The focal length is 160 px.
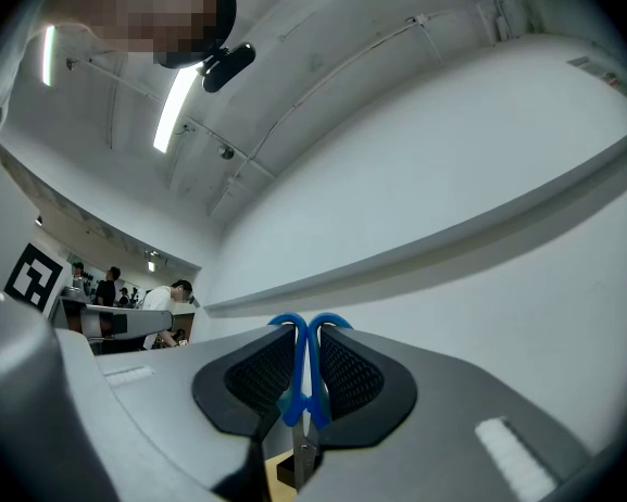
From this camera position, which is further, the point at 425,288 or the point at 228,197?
the point at 228,197

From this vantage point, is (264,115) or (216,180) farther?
(216,180)

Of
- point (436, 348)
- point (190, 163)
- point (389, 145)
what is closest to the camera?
point (436, 348)

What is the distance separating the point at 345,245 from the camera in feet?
2.565

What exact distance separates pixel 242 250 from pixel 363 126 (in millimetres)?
1675

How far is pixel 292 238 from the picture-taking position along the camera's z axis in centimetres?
112.1

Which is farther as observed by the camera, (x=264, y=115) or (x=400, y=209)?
(x=264, y=115)

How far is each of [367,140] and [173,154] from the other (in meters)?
2.692

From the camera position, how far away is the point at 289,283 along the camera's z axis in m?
0.953

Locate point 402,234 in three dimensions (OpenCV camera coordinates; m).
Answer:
(0.351, -0.065, 0.599)

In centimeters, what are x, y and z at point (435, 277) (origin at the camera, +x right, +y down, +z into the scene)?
(49.4, 11.0, 57.7)

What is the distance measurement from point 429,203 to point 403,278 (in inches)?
13.15

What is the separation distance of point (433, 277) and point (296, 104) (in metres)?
1.686

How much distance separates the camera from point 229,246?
2.191m

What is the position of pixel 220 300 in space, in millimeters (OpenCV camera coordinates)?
(-1050, 563, 1660)

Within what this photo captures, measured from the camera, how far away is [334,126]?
1452mm

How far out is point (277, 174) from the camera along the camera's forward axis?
1.975 m

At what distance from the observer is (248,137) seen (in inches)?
66.52

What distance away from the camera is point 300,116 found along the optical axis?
53.90 inches

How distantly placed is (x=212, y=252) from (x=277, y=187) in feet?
5.593

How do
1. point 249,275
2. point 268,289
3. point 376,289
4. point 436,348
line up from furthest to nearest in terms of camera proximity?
point 249,275, point 268,289, point 376,289, point 436,348

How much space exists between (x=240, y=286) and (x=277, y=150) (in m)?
1.538

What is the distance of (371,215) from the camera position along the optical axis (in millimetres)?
742
